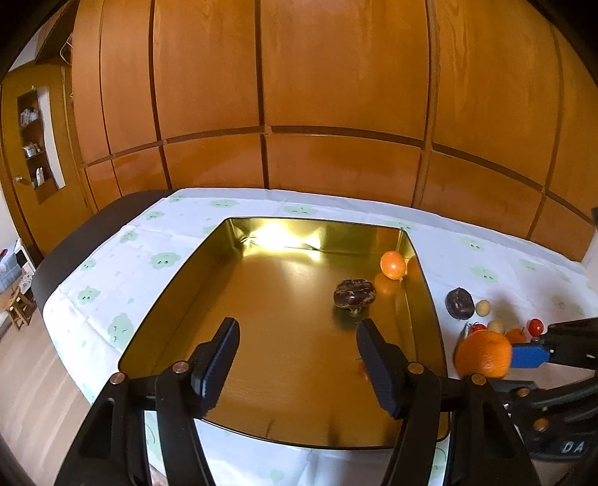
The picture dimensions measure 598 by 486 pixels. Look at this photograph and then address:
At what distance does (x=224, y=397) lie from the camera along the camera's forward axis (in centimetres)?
18.1

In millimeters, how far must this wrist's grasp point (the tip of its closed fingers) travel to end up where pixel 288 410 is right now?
108

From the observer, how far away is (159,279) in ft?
1.035

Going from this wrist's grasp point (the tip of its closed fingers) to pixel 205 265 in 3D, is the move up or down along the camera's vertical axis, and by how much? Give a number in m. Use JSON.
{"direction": "up", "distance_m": 0.028}

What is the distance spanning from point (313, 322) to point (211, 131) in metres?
0.566

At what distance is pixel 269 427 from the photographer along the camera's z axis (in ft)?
0.526

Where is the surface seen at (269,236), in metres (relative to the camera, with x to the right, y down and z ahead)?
(-0.043, -0.039, 0.359)

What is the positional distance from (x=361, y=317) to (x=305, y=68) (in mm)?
501

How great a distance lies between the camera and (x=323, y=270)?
12.54 inches

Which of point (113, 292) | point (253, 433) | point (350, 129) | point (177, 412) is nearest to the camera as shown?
point (177, 412)

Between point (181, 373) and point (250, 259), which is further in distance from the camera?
point (250, 259)

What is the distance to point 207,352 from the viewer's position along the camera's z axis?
8.5 cm

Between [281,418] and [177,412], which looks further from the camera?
[281,418]

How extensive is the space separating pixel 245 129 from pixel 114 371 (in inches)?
22.53

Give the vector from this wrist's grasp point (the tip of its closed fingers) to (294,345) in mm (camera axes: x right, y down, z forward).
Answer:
(-2, 54, 99)

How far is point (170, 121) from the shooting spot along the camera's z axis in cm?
52.8

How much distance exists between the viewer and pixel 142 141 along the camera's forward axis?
1.951 ft

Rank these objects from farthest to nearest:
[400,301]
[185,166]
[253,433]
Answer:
[185,166], [400,301], [253,433]

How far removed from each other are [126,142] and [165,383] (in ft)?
3.135

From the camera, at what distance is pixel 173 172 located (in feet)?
2.114

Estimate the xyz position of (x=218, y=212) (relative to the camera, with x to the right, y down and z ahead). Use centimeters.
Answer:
(-17.2, -10.4, 47.6)

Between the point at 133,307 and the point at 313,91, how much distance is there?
0.533 metres

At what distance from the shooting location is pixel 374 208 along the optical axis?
0.474 m

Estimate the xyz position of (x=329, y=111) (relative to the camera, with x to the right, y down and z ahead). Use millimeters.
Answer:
(70, -326, 425)

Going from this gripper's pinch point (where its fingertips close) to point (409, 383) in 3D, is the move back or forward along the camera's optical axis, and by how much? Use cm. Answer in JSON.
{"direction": "back", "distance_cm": 6.3}

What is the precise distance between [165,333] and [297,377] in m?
0.153

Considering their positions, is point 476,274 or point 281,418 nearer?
point 281,418
